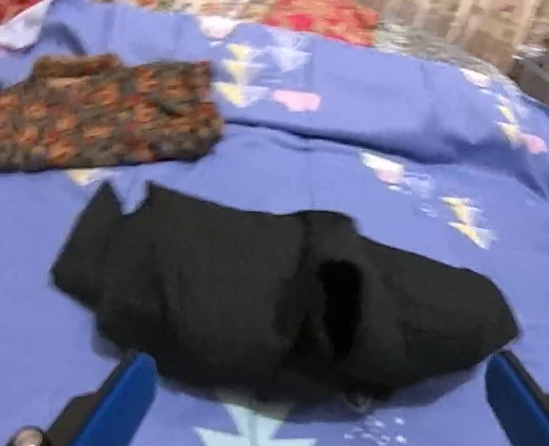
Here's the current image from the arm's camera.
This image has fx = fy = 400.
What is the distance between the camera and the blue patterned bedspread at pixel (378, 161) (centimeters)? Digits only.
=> 70.3
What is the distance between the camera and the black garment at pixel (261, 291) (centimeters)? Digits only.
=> 30.3
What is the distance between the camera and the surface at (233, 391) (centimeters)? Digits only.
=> 31.7
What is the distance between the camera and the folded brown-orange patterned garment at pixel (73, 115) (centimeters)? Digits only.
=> 52.7
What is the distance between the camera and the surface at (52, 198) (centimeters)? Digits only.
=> 43.7
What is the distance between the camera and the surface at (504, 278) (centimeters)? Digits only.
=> 52.9
